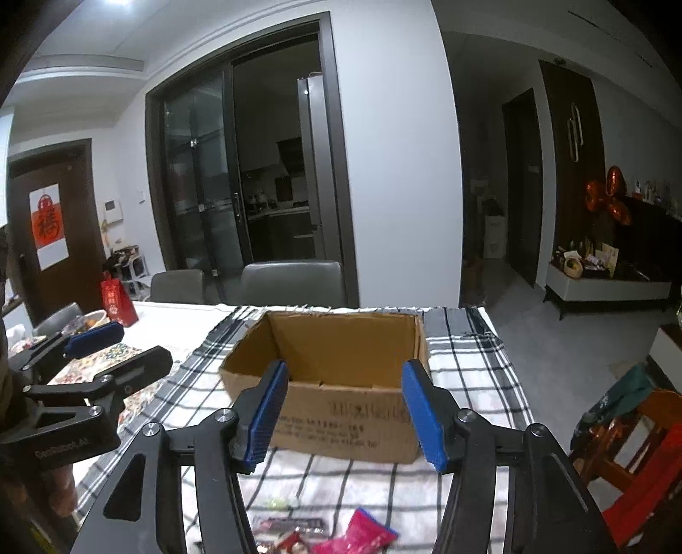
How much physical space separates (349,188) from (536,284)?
2182mm

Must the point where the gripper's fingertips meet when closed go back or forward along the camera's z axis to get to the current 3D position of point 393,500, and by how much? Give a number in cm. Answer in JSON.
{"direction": "forward", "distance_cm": 10.7}

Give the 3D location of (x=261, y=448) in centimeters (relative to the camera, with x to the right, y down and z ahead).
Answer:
(-2.7, 5.0, 7.1)

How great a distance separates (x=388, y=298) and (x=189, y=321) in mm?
1090

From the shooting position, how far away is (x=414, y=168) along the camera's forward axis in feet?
3.889

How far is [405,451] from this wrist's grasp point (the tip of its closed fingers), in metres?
0.216

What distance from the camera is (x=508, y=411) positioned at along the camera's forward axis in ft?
1.061

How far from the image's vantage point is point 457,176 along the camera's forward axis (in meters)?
1.153

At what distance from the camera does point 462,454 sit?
0.061m

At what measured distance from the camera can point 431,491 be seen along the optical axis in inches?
9.44

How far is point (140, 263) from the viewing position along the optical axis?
5.755ft

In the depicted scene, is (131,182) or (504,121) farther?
(504,121)

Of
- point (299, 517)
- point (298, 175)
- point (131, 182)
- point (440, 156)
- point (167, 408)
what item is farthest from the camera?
point (298, 175)

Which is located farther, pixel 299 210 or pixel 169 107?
pixel 299 210

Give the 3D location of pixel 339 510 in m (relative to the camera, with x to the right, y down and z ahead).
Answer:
(-0.007, 0.255, 0.232)

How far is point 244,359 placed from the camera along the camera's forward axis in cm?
32.4

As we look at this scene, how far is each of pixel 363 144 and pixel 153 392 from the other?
1.334 meters

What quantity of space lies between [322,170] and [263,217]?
2.268 metres

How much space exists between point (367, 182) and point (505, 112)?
2621 mm

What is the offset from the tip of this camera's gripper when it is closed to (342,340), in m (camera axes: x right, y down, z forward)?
(-0.006, 0.033, 0.255)

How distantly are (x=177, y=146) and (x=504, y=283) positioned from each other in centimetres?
325.5

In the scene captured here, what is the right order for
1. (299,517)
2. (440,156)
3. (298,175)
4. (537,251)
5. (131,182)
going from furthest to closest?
(298,175) > (537,251) > (131,182) > (440,156) > (299,517)

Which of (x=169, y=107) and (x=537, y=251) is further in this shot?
(x=537, y=251)

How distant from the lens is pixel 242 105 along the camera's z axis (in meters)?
2.842

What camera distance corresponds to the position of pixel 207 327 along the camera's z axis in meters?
0.683

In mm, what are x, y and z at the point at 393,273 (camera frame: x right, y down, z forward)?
(270, -113, 1447)

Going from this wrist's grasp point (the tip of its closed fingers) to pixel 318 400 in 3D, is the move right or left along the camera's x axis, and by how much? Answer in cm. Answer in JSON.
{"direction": "left", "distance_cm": 2.7}
